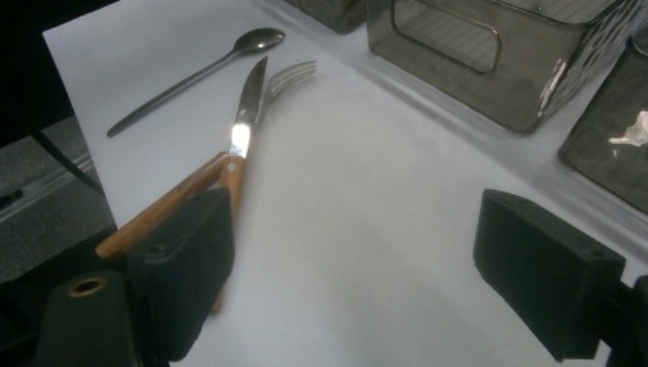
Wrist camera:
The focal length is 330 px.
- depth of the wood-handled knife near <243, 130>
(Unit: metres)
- 0.235 m
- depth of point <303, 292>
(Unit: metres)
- 0.179 m
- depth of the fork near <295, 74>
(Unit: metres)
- 0.270 m
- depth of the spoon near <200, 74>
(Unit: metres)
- 0.303 m
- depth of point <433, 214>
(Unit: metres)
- 0.193 m
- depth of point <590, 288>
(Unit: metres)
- 0.064 m
